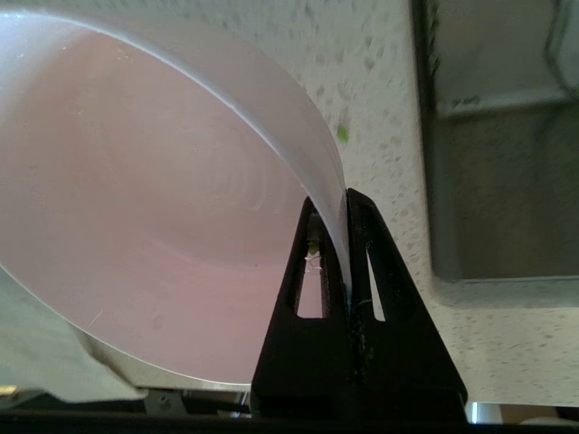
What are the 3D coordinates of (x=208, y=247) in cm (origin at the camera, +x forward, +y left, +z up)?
(17.6, 3.6, -1.4)

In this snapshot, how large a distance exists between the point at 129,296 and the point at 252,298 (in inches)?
1.95

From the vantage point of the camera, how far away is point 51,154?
141 mm

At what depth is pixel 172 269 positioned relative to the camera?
0.172m

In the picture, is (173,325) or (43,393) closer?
(173,325)

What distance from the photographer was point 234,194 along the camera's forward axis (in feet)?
0.538

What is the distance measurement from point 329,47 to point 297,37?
0.049ft

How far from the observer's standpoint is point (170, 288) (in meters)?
0.168

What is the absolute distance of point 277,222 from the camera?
16.3cm

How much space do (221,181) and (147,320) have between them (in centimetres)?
6.4

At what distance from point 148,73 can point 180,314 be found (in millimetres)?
94

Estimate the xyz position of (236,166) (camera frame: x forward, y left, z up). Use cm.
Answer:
(15.7, 2.1, 2.0)

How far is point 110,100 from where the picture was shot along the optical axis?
14.2 centimetres

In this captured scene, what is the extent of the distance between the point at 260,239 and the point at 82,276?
0.232 ft

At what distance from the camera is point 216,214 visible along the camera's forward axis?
17.0 centimetres

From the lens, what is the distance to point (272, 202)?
0.160 meters

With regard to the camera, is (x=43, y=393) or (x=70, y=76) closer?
(x=70, y=76)

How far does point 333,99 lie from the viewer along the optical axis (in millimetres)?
184

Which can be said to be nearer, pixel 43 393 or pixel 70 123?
pixel 70 123

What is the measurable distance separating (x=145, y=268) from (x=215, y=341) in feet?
0.142

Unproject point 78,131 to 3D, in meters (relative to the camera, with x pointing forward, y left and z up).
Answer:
(0.145, 0.077, 0.031)
